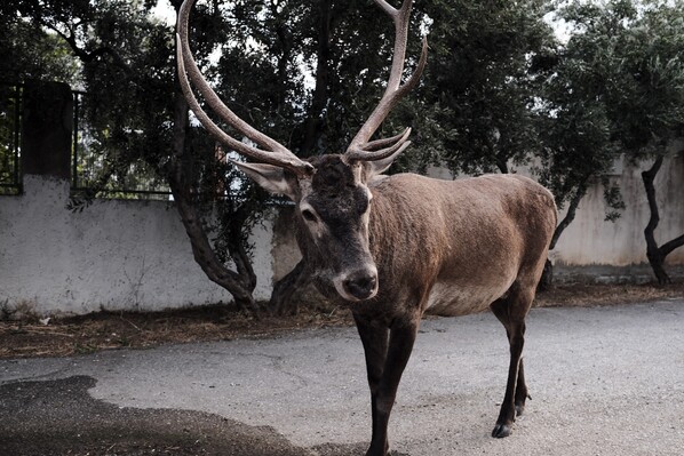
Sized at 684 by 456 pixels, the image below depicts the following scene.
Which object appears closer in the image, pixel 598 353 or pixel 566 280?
pixel 598 353

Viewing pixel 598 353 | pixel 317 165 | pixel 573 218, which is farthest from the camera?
pixel 573 218

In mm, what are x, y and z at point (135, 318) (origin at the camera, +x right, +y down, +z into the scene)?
(-2585, 1131, 8452)

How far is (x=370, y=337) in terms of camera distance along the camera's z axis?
418cm

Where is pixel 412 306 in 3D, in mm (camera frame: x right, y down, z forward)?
(419, 470, 4019)

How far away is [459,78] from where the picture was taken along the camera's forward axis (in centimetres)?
1003

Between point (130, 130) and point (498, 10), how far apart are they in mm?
4825

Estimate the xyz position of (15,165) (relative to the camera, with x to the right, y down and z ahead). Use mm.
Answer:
(-3900, -751, 8063)

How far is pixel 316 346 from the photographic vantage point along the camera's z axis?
7.42 metres

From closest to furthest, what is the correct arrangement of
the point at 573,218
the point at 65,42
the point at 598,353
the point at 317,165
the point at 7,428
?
the point at 317,165 → the point at 7,428 → the point at 598,353 → the point at 65,42 → the point at 573,218

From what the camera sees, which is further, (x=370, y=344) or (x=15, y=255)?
(x=15, y=255)

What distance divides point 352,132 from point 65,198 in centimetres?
361

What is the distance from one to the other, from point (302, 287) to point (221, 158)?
211cm

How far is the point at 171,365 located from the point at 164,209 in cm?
288

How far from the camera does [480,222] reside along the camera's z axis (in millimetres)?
4668

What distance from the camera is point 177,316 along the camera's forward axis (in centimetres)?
870

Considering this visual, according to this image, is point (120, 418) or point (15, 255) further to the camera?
point (15, 255)

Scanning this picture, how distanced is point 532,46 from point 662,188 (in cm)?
576

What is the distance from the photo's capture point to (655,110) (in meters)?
10.4

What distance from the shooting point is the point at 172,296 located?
8859mm

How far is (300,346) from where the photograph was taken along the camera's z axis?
24.3ft

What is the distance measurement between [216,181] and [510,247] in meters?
4.37

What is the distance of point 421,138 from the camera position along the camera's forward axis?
7794mm
